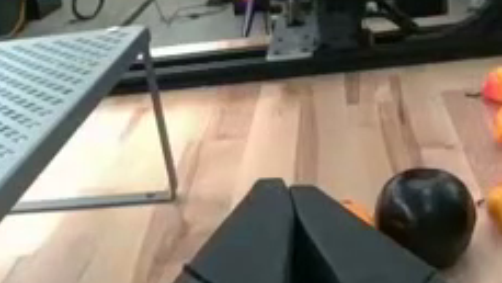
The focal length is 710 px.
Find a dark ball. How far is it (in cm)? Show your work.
Position in the image: (424, 213)
Edges: (386, 182), (469, 239)
Size in the image = sqrt((469 - 386)^2 + (239 - 182)^2) = 101 px
Actual size ≈ 5.6 cm
Depth = focal length * actual size / size in the image = 710 * 5.6 / 101 = 39.4 cm
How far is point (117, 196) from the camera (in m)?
0.56
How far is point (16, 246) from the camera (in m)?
0.52
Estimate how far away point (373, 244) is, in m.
0.08
